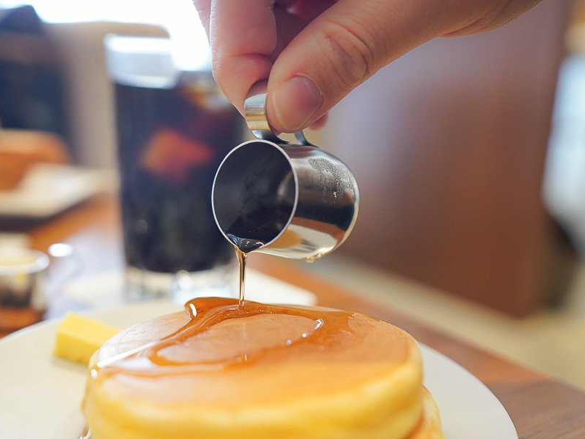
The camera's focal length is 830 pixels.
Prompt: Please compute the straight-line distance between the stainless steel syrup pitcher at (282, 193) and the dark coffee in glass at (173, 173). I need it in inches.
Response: 5.0 inches.

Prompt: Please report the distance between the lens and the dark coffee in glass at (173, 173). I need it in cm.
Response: 42.7 centimeters.

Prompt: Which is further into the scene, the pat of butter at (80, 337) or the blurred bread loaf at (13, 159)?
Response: The blurred bread loaf.

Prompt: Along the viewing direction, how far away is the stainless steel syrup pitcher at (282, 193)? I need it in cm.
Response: 31.1 centimeters.

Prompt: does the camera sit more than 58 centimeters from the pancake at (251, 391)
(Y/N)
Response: N.

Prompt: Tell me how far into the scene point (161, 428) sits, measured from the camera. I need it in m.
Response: 0.239 meters.

